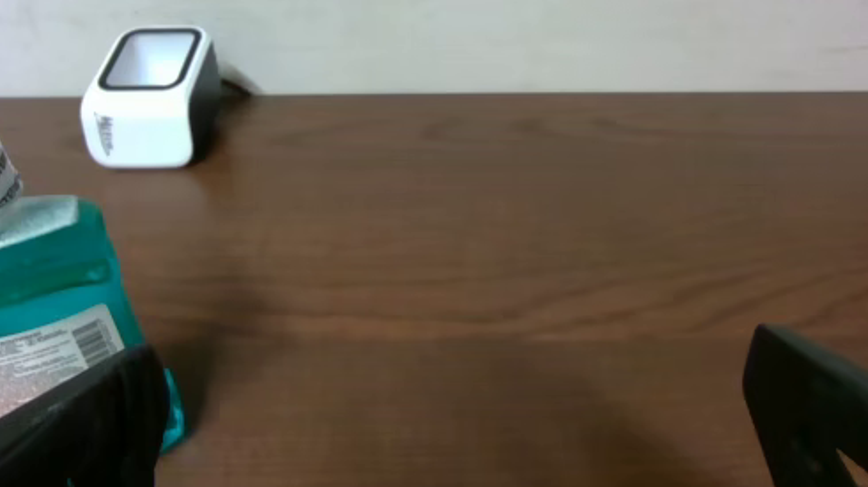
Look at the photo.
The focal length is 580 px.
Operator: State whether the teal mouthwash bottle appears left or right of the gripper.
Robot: left
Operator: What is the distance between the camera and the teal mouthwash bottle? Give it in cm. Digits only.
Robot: 18.6
